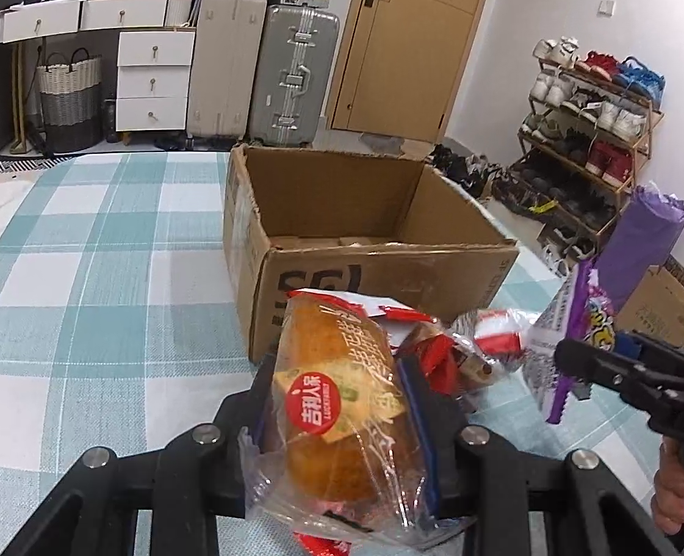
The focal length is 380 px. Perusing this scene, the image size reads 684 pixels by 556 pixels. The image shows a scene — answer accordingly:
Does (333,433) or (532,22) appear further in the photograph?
(532,22)

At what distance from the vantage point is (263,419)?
93mm

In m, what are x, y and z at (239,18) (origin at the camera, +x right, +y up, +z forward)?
(-0.512, 1.284, 1.487)

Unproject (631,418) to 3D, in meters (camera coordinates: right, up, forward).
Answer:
(0.339, -0.169, 0.319)

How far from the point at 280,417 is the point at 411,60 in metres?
2.974

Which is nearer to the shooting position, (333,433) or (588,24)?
(333,433)

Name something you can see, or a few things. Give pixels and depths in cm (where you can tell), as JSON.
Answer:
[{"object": "checked tablecloth", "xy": [78, 281], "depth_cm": 30.6}, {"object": "open cardboard box", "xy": [371, 256], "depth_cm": 25.2}, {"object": "clear-wrapped orange bread bun", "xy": [337, 403]}, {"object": "shoe rack", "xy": [590, 128], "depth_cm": 163.1}]

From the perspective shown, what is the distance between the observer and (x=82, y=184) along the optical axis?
17.38 inches

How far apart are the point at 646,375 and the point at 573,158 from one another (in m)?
2.054

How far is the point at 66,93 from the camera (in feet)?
4.460

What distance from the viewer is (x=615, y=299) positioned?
1514 millimetres

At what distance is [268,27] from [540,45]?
1.582 metres

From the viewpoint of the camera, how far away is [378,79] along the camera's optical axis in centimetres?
250.1

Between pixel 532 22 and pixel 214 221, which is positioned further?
pixel 532 22

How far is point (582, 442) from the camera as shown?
28.5cm

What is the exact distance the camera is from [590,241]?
68.63 inches

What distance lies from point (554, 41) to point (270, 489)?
2466 millimetres

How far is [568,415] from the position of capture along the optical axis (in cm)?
31.4
